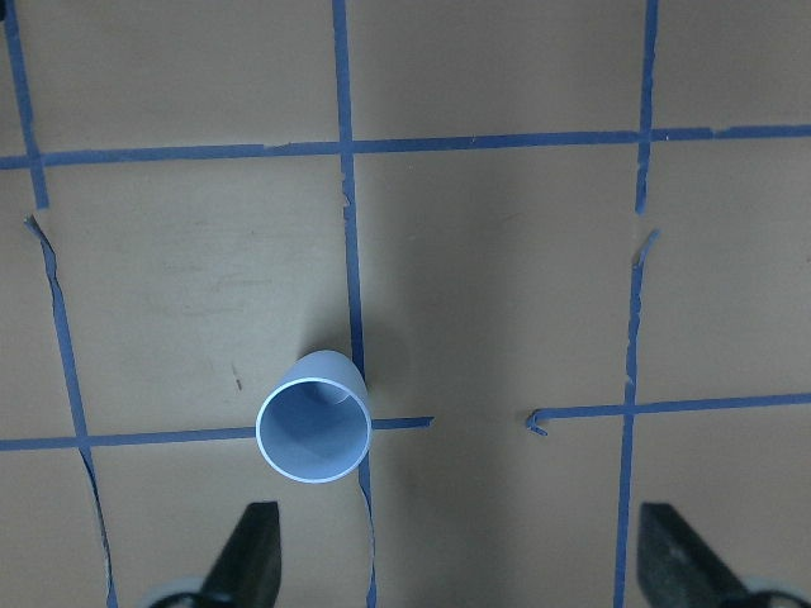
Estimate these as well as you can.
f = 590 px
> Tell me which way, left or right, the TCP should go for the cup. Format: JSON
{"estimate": "left"}
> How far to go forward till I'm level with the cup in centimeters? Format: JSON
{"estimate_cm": 31.1}
